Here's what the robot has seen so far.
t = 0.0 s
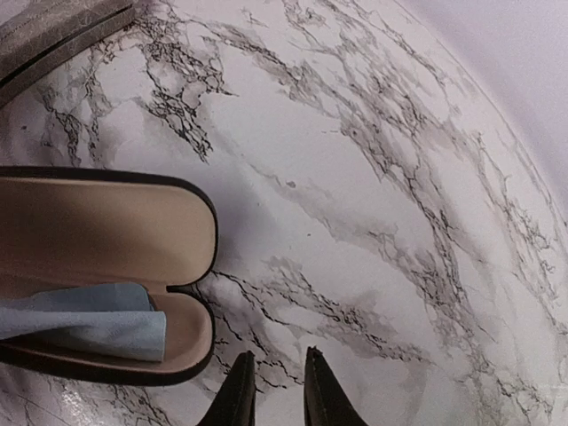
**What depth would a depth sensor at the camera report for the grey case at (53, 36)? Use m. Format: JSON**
{"result_m": 0.161}

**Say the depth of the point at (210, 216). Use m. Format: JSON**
{"result_m": 0.131}

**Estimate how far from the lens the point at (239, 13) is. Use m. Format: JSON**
{"result_m": 0.241}

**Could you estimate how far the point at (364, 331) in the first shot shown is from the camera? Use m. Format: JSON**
{"result_m": 0.171}

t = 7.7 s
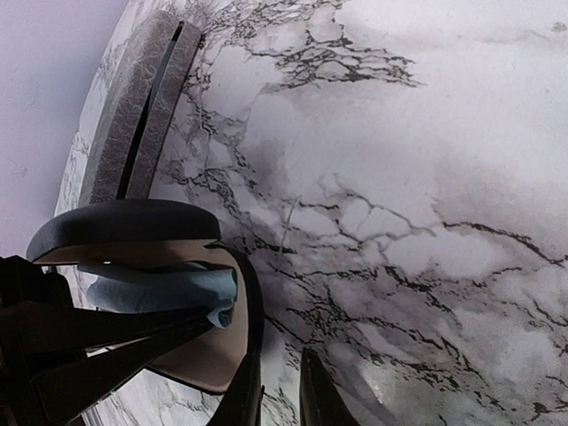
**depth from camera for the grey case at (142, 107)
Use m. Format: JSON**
{"result_m": 0.174}

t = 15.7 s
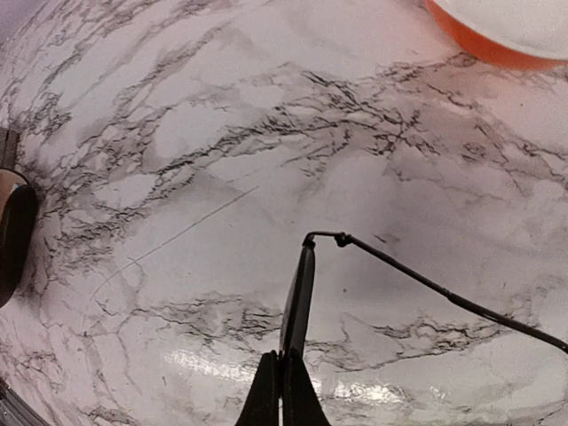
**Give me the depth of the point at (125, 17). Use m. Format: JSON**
{"result_m": 0.263}

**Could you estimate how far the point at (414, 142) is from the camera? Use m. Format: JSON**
{"result_m": 0.158}

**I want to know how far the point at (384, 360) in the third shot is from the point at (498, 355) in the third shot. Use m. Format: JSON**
{"result_m": 0.068}

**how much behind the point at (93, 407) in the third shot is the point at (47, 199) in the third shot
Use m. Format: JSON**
{"result_m": 0.047}

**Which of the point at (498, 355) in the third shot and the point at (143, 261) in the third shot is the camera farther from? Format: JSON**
{"result": "point at (143, 261) in the third shot"}

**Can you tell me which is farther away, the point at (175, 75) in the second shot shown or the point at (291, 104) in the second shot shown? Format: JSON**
{"result": "point at (175, 75) in the second shot shown"}

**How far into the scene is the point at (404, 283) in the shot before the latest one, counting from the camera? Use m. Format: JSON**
{"result_m": 0.084}

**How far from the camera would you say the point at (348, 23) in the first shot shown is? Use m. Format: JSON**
{"result_m": 0.269}

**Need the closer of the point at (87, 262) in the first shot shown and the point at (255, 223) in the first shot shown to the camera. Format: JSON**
{"result": "point at (87, 262) in the first shot shown"}

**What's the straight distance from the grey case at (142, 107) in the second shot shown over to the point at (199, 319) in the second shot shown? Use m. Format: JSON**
{"result_m": 0.134}

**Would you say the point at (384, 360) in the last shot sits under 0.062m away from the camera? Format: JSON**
{"result": false}

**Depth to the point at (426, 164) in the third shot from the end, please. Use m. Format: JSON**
{"result_m": 0.225}

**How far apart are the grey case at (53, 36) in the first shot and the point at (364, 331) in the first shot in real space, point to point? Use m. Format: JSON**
{"result_m": 0.301}

